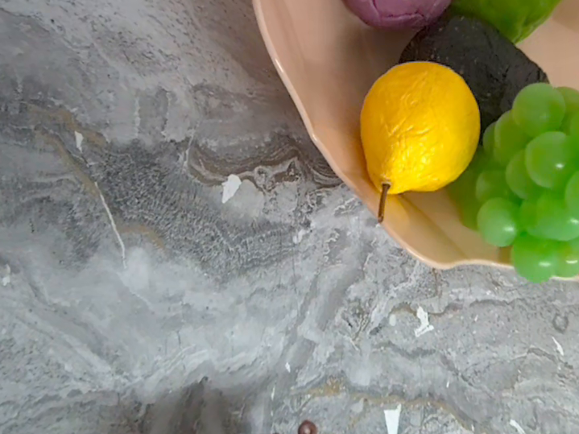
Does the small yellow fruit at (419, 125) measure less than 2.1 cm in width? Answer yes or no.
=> no
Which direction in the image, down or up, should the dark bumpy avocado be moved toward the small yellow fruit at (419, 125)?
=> down
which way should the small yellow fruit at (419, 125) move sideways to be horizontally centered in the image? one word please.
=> left
